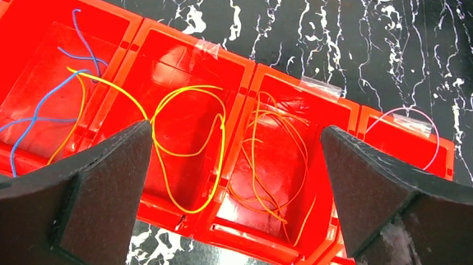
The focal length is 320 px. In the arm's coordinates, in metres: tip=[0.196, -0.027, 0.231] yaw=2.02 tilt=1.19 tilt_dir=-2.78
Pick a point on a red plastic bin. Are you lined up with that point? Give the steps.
Red plastic bin: at (23, 66)
Where the gripper would land if it went straight down: (196, 166)
Gap right in the picture ~ -0.193 m
Gap up in the picture ~ 0.100 m
Picture right, in the arm's axes = (cos(yaw), sin(yaw)) = (cos(2.02), sin(2.02)) = (-0.434, 0.901)
Picture up, in the arm's axes = (-sin(yaw), cos(yaw)) = (-0.901, -0.434)
Move = gap right * picture right + gap up * picture up = -0.193 * (-0.434, 0.901) + 0.100 * (-0.901, -0.434) = (-0.006, -0.217) m
New position = tip + move = (0.196, -0.027) + (-0.006, -0.217) = (0.190, -0.244) m
Distance to move = sqrt((-0.006)**2 + (-0.217)**2) = 0.217 m
Lined up (within 0.02 m)? 0.217 >= 0.02, so no
